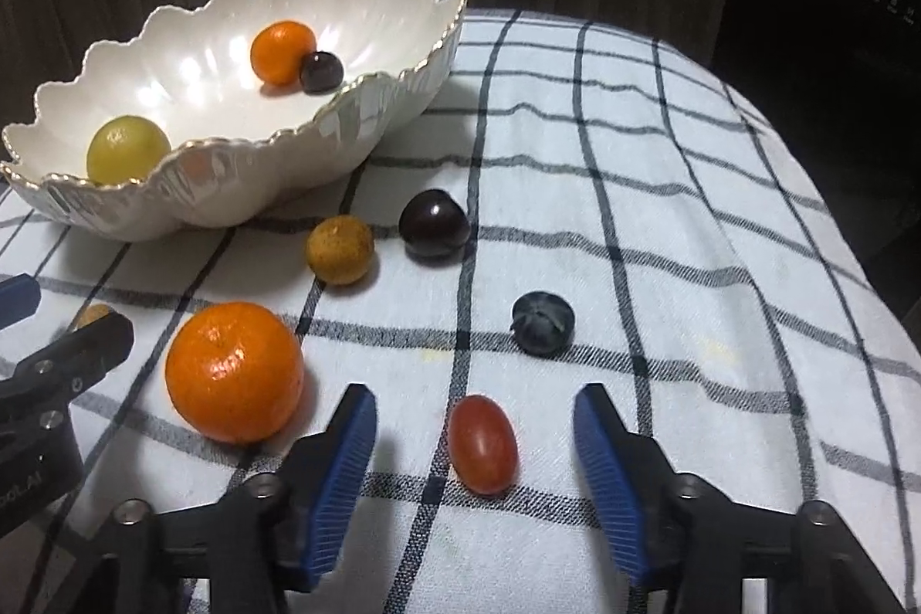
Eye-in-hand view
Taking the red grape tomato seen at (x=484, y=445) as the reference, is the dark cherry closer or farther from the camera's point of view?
farther
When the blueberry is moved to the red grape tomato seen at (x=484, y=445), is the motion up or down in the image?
down
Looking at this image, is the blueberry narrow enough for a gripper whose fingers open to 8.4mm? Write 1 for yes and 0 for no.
0
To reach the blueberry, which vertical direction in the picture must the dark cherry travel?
down
